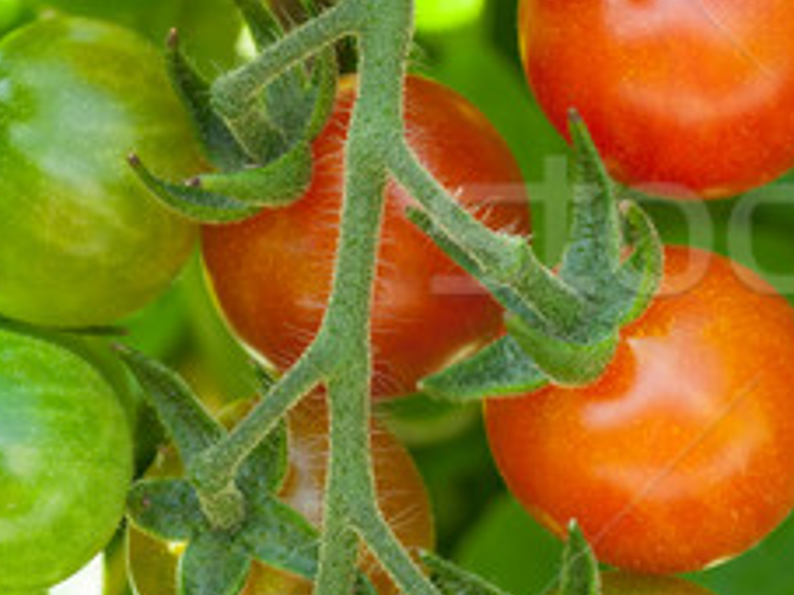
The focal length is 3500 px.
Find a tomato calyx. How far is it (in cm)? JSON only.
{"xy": [543, 295], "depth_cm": 26.8}
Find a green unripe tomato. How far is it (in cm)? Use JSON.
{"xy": [68, 180], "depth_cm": 28.5}
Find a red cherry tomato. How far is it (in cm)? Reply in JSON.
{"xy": [676, 425], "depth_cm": 28.7}
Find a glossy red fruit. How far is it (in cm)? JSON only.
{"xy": [704, 47], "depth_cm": 28.6}
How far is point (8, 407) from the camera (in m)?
0.274
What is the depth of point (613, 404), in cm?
28.7
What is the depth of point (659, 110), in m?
0.288
